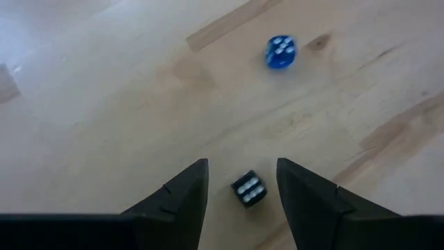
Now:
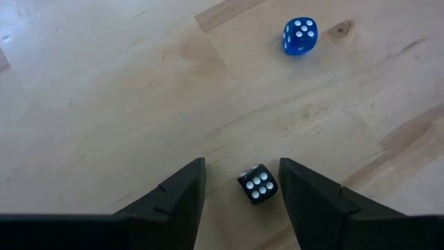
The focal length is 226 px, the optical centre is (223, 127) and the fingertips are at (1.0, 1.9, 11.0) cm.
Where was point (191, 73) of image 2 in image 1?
[183, 91]
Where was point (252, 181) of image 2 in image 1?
[243, 186]
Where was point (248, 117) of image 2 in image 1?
[237, 128]
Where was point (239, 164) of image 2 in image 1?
[232, 171]
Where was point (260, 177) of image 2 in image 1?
[250, 182]
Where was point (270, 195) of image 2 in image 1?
[259, 199]
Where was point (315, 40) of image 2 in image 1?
[294, 55]
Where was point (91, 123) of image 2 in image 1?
[96, 140]
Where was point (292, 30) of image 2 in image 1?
[272, 48]
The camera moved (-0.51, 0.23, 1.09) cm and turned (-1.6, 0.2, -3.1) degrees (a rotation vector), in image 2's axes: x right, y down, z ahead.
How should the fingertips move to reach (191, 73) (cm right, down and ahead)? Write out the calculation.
Same point in image 1: (183, 91)
Lens distortion: small
Corrected for the turn = (183, 91) rotated by (1.6, -0.2, 3.1) degrees = (184, 82)
Shift in y = 82 - 73 = 9 px, too small to triangulate
Depth by eye: about 11.7 cm
Right of the camera = (x - centre x) * depth / focal length = (191 - 223) * 11.7 / 226 = -1.7 cm
Down from the camera = (y - centre y) * depth / focal length = (73 - 127) * 11.7 / 226 = -2.8 cm
Offset = (right, down, depth) - fingertips = (-1.7, -2.8, 11.7) - (1.0, 1.9, 11.0) = (-2.7, -4.7, 0.7) cm
Between the fingers? no
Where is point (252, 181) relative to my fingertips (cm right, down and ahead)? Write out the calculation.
Same point in image 1: (243, 186)
Lens distortion: small
Corrected for the turn = (243, 186) rotated by (1.6, -0.2, 3.1) degrees = (239, 180)
Shift in x = 239 - 252 = -13 px
Pixels from centre = 239 - 223 = 16 px
Depth = (focal length * move right - pixels from centre * move ahead) / shift = (226 * (-0.51) - 16 * 1.09) / (-13) = (-115.26 - 17.44) / (-13) = -132.7 / (-13) = 10.2 cm
Right of the camera = (x - centre x) * depth / focal length = (252 - 223) * 10.2 / 226 = 1.3 cm
Down from the camera = (y - centre y) * depth / focal length = (181 - 127) * 10.2 / 226 = 2.4 cm
Offset = (right, down, depth) - fingertips = (1.3, 2.4, 10.2) - (1.0, 1.9, 11.0) = (0.3, 0.5, -0.8) cm
Between the fingers? yes
